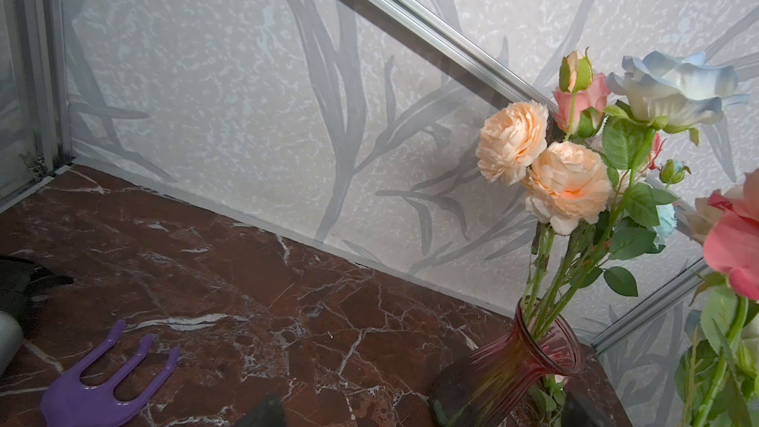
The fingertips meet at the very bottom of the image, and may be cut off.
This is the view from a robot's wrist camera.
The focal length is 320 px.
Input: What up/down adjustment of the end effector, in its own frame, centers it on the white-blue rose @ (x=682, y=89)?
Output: Up 6.9 cm.
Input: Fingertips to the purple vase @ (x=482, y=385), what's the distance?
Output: 36.9 cm.
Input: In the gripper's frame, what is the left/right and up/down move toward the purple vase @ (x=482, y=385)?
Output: Right 8.1 cm, down 27.8 cm.
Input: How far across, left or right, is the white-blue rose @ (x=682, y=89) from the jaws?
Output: Right 19.7 cm.
